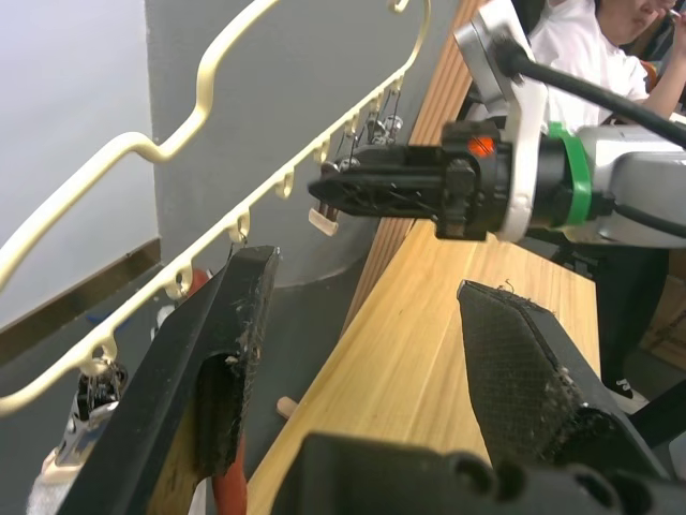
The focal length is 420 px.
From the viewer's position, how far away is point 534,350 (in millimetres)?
73

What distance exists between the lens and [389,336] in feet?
1.202

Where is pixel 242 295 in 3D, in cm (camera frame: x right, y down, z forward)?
(-1.7, 0.7, 7.3)

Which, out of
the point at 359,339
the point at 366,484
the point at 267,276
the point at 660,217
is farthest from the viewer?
the point at 359,339

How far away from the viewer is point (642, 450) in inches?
2.38

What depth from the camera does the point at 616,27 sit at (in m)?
0.925

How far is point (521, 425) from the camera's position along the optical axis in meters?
0.069

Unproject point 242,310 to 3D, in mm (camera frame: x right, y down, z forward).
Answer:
(-16, 9, 70)

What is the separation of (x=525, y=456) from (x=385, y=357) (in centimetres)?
29.3

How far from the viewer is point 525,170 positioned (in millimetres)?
190

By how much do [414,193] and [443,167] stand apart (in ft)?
0.058

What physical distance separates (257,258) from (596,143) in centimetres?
18.3

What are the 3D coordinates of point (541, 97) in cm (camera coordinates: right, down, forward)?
(8.8, -6.9, 18.1)

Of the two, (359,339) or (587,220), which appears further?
(359,339)

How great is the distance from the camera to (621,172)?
0.190m

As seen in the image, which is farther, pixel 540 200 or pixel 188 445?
pixel 540 200

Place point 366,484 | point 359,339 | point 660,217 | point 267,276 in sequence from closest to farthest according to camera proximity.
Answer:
1. point 366,484
2. point 267,276
3. point 660,217
4. point 359,339

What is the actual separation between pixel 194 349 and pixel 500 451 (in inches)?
2.15

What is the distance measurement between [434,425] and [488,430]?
0.269m

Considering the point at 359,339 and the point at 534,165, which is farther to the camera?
the point at 359,339

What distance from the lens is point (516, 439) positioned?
0.070m

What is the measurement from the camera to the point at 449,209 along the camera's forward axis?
19.9cm

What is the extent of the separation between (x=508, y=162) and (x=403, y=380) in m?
0.209
